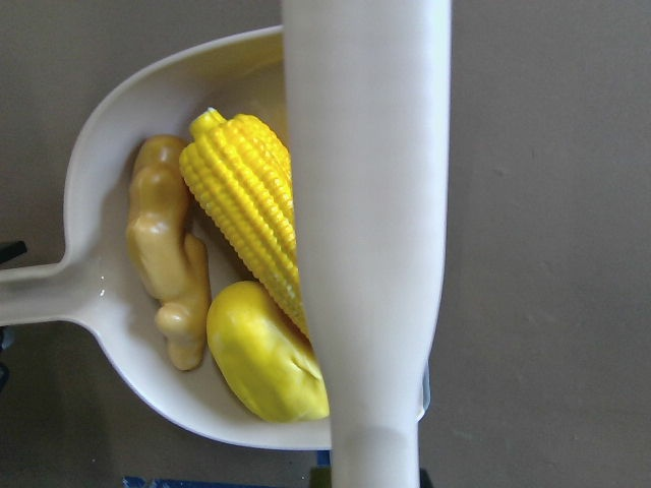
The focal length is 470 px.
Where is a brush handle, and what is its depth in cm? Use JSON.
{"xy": [367, 63], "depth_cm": 9.6}
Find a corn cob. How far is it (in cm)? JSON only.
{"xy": [236, 170], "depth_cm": 23.5}
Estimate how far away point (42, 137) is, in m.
0.300
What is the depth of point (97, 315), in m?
0.282
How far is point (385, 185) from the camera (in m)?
0.099
